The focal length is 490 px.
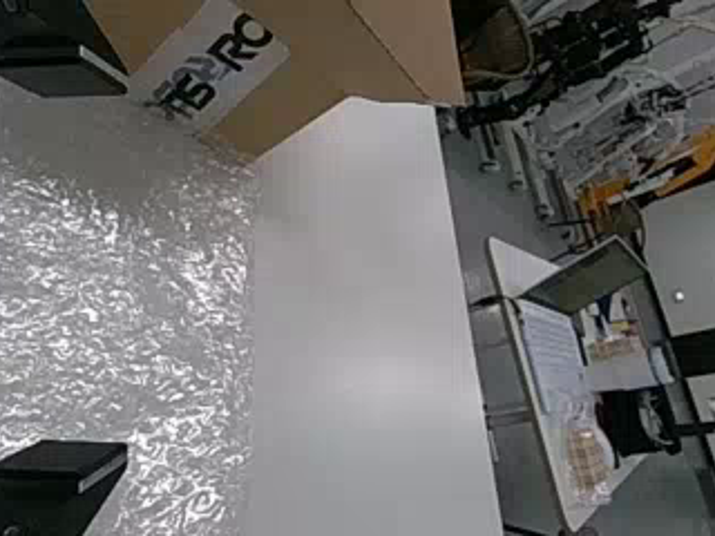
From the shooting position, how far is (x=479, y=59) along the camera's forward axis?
7.134ft

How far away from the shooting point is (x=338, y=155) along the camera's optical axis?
460 millimetres

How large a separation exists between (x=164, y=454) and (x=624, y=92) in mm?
4944

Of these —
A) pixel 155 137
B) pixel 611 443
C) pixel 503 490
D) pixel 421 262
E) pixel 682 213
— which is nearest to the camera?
pixel 155 137

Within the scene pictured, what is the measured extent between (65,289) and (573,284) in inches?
41.87

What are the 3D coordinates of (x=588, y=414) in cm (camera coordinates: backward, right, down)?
(-112.3, 53.9, 34.1)

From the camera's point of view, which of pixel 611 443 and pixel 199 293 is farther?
pixel 611 443

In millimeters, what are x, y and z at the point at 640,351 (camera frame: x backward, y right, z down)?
(-1231, 723, 215)

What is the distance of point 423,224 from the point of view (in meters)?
0.56

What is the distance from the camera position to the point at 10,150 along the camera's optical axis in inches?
8.82

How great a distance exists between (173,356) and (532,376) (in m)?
0.85

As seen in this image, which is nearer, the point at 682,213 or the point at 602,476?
the point at 602,476

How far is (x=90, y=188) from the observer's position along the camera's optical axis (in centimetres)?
25.0

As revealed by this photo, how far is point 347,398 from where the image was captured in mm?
358

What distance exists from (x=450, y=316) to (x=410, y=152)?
0.678ft

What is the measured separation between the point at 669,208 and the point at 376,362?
7.64m

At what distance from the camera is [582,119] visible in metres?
4.43

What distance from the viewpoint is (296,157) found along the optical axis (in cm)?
40.4

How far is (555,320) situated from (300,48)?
1.08 meters

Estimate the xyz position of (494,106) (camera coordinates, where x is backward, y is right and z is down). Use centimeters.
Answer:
(-314.9, 89.6, -105.9)

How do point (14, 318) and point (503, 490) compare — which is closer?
point (14, 318)

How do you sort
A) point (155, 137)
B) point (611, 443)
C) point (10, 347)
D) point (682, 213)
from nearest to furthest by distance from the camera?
1. point (10, 347)
2. point (155, 137)
3. point (611, 443)
4. point (682, 213)

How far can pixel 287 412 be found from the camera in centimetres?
30.8
